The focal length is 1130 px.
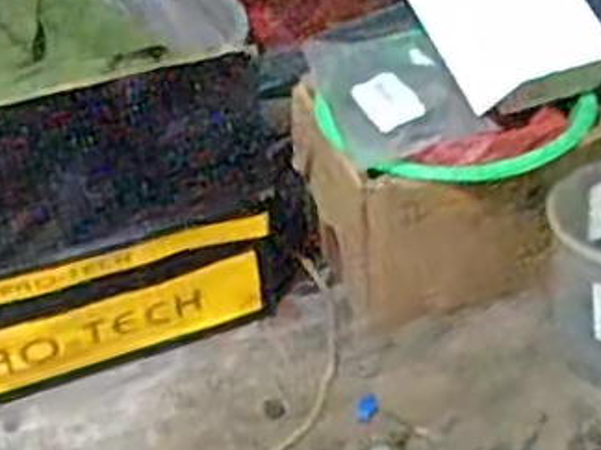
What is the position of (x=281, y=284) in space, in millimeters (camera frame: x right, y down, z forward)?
(-21, 63, 1200)

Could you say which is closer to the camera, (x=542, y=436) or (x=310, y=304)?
(x=542, y=436)

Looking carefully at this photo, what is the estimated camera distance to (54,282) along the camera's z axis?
1.102 m

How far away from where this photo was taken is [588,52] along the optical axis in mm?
1075

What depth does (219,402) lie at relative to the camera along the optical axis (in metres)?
1.113

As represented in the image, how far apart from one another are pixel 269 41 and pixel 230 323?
298mm

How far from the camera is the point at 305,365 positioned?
3.764 ft

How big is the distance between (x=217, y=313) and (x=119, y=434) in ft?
0.522

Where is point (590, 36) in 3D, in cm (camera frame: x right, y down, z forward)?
(28.2, -18.4, 108.5)

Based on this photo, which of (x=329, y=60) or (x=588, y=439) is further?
(x=329, y=60)

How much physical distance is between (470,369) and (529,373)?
0.193 ft

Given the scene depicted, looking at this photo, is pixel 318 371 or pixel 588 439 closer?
pixel 588 439

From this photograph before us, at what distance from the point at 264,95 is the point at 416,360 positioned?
314 mm

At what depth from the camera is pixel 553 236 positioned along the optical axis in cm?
109.8

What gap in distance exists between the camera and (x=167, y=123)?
1.143 meters

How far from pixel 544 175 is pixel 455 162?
11.1cm

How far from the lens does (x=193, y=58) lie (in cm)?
115.2

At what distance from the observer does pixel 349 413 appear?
111.2cm

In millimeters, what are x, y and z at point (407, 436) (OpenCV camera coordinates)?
(101, 199, 1075)

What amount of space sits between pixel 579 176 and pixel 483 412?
0.817 feet

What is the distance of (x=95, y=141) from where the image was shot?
1.114 metres
